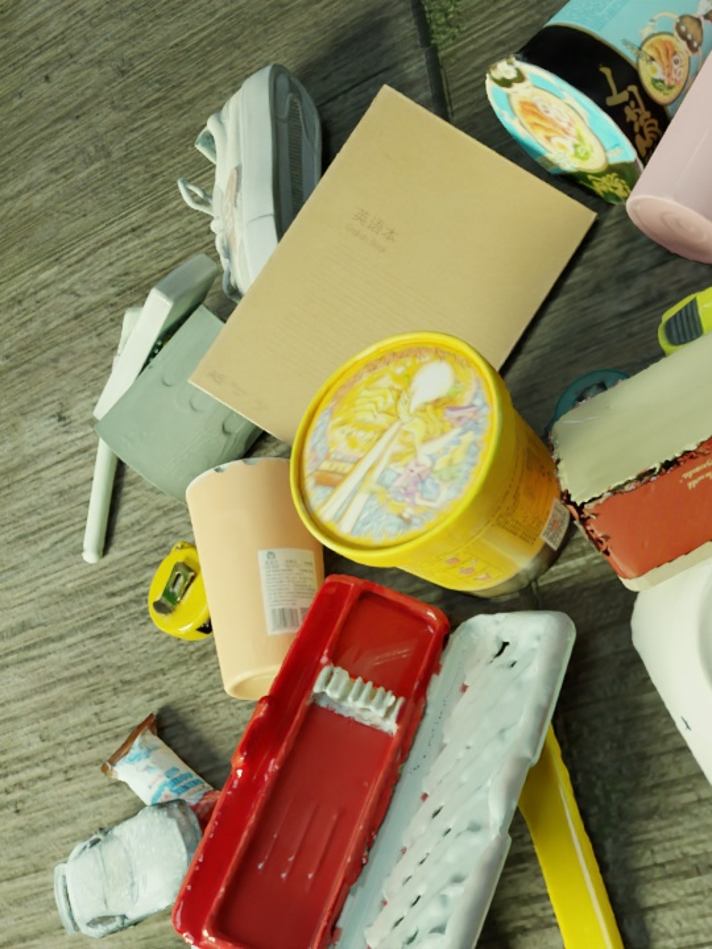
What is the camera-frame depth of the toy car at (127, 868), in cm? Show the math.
Edge pixels: (57, 907), (201, 830)
Real span across the line of sight ≈ 9.0 cm
Span in the image = √((201 - 57)² + (907 - 830)²) = 163 px
Focal length ≈ 1210 px
Depth = focal length × real span / span in the image = 1210 × 9.0 / 163 = 66.8 cm
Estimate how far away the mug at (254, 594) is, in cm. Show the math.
Edge pixels: (221, 464), (266, 695)
Real span across the line of sight ≈ 13.4 cm
Span in the image = √((266 - 221)² + (695 - 464)²) = 235 px
Depth = focal length × real span / span in the image = 1210 × 13.4 / 235 = 69.0 cm
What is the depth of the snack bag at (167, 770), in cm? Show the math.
Edge pixels: (124, 740), (210, 815)
Real span across the line of sight ≈ 6.6 cm
Span in the image = √((210 - 124)² + (815 - 740)²) = 114 px
Depth = focal length × real span / span in the image = 1210 × 6.6 / 114 = 70.1 cm
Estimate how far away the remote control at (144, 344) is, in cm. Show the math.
Edge pixels: (217, 264), (94, 409)
Real span across the line of sight ≈ 12.3 cm
Span in the image = √((217 - 94)² + (409 - 264)²) = 190 px
Depth = focal length × real span / span in the image = 1210 × 12.3 / 190 = 78.3 cm
